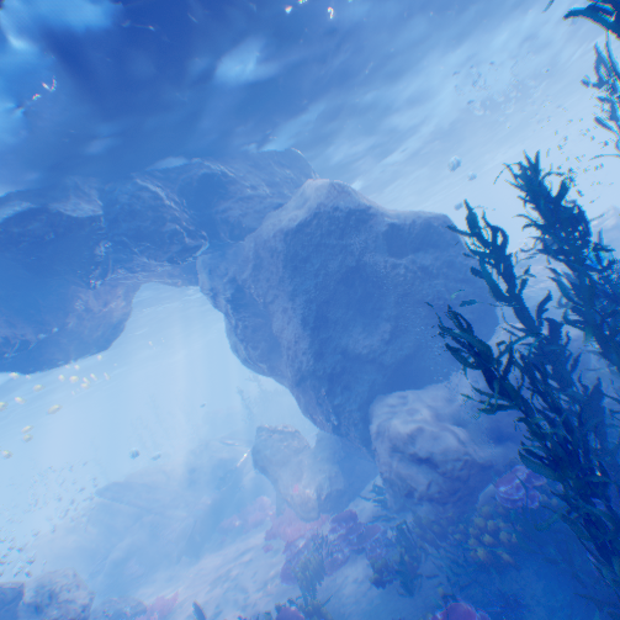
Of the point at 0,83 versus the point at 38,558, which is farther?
the point at 38,558

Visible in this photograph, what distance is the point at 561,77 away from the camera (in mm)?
25975

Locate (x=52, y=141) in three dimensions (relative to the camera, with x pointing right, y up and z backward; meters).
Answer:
(-5.82, 3.84, -9.10)

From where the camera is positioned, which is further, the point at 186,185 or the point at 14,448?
the point at 14,448

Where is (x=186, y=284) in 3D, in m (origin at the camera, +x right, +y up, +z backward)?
(-4.92, 1.07, -16.08)

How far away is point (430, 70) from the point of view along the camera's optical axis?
15.2 metres

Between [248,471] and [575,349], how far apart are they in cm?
1932

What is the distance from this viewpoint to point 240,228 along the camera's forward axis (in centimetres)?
1299

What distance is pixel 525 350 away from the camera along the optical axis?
700 cm

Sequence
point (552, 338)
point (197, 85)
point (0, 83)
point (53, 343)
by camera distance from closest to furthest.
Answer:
point (552, 338)
point (0, 83)
point (197, 85)
point (53, 343)

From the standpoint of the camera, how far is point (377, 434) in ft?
36.8

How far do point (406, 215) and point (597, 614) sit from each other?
9.42m

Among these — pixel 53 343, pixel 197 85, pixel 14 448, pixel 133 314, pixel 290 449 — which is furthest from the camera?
pixel 14 448

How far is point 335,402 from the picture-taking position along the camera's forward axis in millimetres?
12369

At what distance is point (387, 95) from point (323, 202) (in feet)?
23.7

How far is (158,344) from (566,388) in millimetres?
44714

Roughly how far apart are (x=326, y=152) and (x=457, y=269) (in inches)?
361

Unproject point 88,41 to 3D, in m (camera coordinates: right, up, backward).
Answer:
(-4.03, 4.91, -7.23)

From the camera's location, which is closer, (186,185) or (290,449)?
(186,185)

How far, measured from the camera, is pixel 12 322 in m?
12.3

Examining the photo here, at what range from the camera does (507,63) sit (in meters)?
18.5

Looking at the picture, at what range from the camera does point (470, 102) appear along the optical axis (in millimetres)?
21334

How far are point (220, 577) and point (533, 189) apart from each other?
16.0 meters
